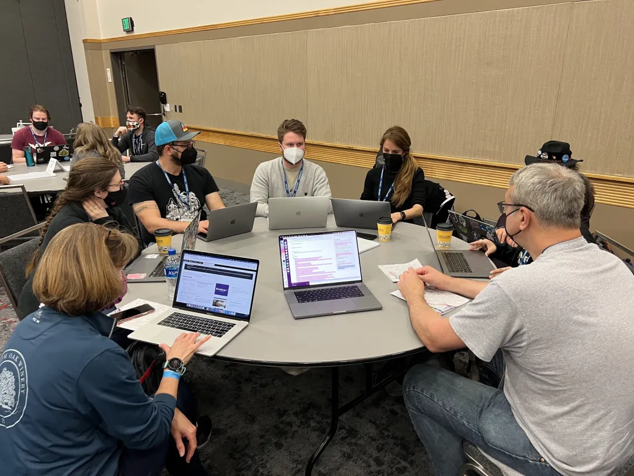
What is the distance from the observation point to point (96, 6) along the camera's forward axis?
8.22 metres

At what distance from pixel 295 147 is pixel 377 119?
1838 millimetres

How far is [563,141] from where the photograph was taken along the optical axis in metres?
3.52

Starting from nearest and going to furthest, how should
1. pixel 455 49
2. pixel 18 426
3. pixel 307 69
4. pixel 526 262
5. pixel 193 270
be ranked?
pixel 18 426
pixel 193 270
pixel 526 262
pixel 455 49
pixel 307 69

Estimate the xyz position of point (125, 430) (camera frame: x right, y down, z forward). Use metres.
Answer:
(-0.53, 0.53, 1.21)

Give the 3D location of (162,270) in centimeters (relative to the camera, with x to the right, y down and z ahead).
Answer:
(-77, 16, 218)

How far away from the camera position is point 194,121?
7105 mm

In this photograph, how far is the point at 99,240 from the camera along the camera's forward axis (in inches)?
51.6

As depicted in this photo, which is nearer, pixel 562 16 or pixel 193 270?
pixel 193 270

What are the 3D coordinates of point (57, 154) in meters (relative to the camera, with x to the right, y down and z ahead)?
(-2.99, -0.96, 5.03)

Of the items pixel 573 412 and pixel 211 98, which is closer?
pixel 573 412

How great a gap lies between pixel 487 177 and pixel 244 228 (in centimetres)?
245

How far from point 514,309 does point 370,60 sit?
3873mm

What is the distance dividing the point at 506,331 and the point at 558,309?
0.16 metres

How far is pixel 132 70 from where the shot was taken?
28.5ft

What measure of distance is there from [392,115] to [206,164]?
368 cm

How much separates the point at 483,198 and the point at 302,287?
8.84 ft

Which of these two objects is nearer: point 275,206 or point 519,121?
point 275,206

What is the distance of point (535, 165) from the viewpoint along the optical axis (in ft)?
5.14

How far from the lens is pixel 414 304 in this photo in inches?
68.2

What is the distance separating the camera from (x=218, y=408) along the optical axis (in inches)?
92.8

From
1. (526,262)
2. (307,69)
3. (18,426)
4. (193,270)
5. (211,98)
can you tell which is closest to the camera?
(18,426)

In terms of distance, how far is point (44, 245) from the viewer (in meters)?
2.01
